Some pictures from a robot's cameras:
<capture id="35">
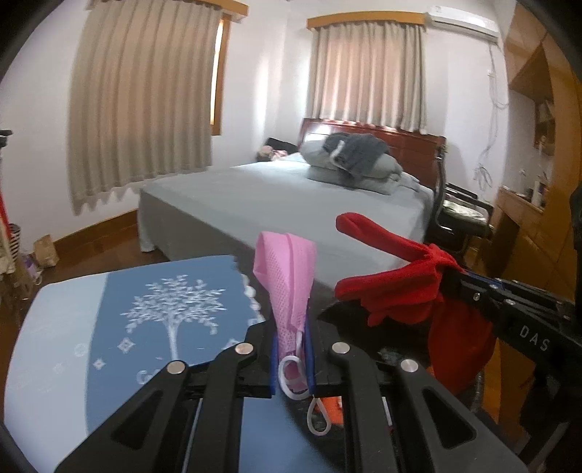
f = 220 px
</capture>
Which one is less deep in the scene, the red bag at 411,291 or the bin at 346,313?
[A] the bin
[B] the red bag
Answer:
B
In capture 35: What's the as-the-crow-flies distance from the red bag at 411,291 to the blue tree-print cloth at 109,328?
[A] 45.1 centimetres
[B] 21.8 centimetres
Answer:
A
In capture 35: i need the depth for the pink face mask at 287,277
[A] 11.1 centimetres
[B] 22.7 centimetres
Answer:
A
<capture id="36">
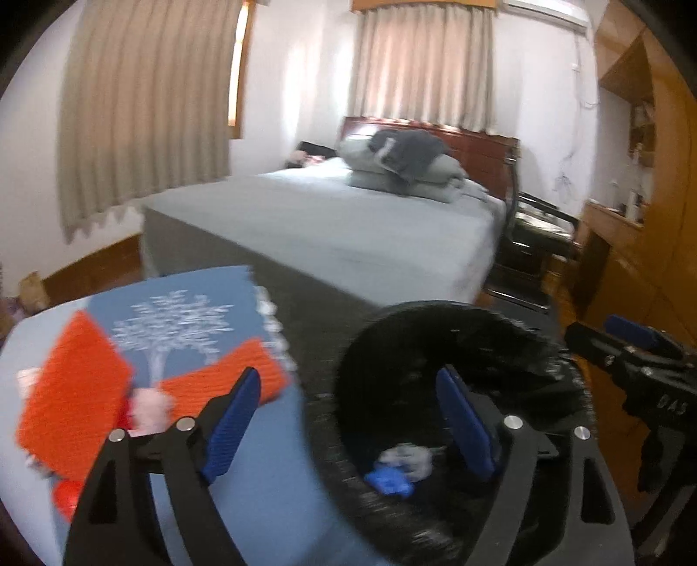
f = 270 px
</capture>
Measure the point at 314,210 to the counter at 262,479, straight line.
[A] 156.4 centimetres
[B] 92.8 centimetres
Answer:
B
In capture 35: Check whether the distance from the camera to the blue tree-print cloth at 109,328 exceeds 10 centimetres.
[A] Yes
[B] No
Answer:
A
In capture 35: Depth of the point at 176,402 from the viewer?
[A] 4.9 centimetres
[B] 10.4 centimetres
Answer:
A
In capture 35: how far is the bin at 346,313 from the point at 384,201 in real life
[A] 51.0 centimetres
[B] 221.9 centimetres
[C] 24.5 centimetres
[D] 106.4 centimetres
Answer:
D
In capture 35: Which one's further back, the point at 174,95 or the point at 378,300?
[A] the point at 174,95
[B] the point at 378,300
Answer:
A
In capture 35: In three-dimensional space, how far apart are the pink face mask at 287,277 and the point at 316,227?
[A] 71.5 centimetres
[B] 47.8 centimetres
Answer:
A
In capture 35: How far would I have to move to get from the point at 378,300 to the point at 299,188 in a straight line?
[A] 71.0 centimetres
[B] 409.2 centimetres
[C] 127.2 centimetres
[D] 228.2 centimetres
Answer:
C
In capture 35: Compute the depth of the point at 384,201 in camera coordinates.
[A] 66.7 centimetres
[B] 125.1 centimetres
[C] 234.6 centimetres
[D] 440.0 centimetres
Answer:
B
